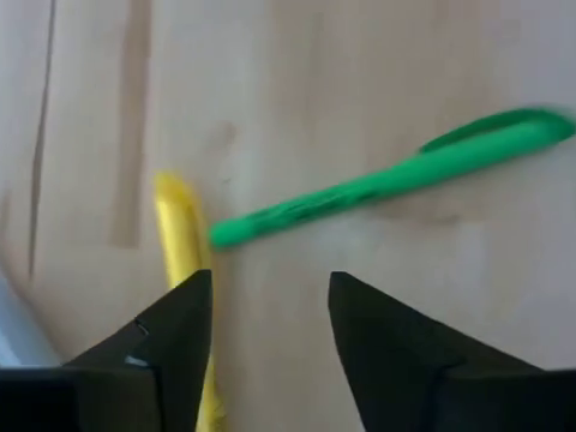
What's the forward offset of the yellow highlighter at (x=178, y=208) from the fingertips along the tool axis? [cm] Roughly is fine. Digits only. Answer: 4
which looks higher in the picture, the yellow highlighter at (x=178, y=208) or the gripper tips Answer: the yellow highlighter at (x=178, y=208)
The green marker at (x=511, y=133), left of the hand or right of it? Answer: right
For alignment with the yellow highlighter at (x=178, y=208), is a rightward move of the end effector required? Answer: nope
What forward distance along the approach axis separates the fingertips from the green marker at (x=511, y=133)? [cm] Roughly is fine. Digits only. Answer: 4
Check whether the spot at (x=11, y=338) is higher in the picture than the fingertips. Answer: nope
